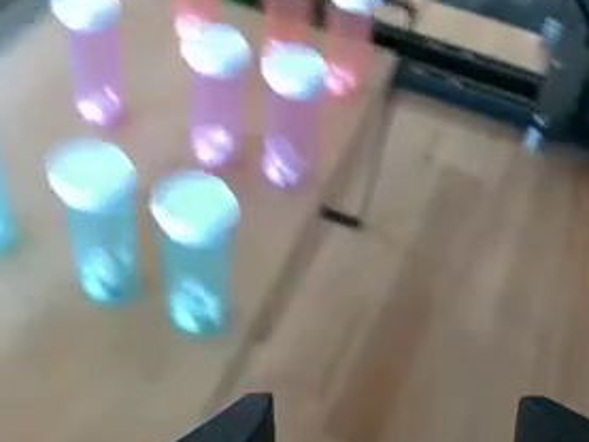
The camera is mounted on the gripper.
Query: Along the camera's left-right direction, which way would the white cap seen at <196, 209> have to move to get farther from the pink white-capped bottle seen at <88, 9>: left or right?
Result: Right.
Query: After trading the spots of the white cap seen at <196, 209> and the pink white-capped bottle seen at <88, 9>, which way would the pink white-capped bottle seen at <88, 9> have moved in the picture, right or left?
Result: Right.
Query: If you read the image row by row starting at the top edge, which of the pink white-capped bottle seen at <88, 9> or the white cap seen at <196, 209> comes up first?
Result: The pink white-capped bottle.
